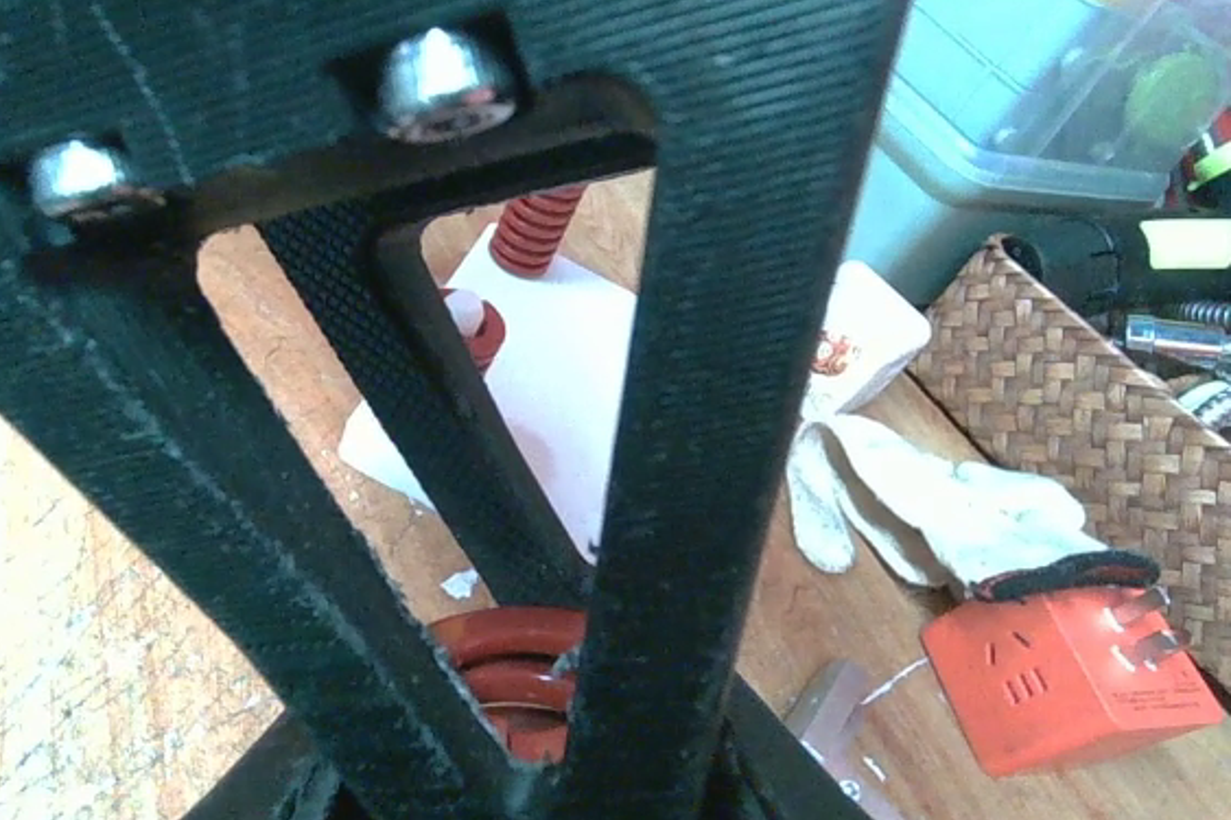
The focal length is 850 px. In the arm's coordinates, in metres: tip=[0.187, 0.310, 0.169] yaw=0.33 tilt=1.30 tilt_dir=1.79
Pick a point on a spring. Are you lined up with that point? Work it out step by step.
Spring: at (534, 226)
Spot straight below the gripper: (532, 680)
Gap right in the image ≈ 0.043 m
Gap up in the image ≈ 0.271 m
Image right, in the arm's axes = (cos(yaw), sin(yaw)) = (cos(0.33), sin(0.33)) = (0.946, 0.324)
Image up, in the arm's axes = (-sin(yaw), cos(yaw)) = (-0.324, 0.946)
Move = gap right × image right + gap up × image up = 0.043 × (0.946, 0.324) + 0.271 × (-0.324, 0.946) = (-0.047, 0.270) m
Target = tip + move = (0.187, 0.310) + (-0.047, 0.270) = (0.140, 0.580) m
Distance to move = √((-0.047)² + 0.270²) = 0.274 m
Lined up (within 0.02 m)? 0.274 ≥ 0.02, so no
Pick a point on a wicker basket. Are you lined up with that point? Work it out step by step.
Wicker basket: at (1039, 390)
Spot straight below the gripper: (532, 680)
Gap right in the image ≈ 0.309 m
Gap up in the image ≈ 0.261 m
Image right, in the arm's axes = (cos(yaw), sin(yaw)) = (cos(0.33), sin(0.33)) = (0.946, 0.324)
Image up, in the arm's axes = (-sin(yaw), cos(yaw)) = (-0.324, 0.946)
Move = gap right × image right + gap up × image up = 0.309 × (0.946, 0.324) + 0.261 × (-0.324, 0.946) = (0.208, 0.347) m
Target = tip + move = (0.187, 0.310) + (0.208, 0.347) = (0.395, 0.657) m
Distance to move = √(0.208² + 0.347²) = 0.405 m
Lined up (within 0.02 m)? 0.405 ≥ 0.02, so no
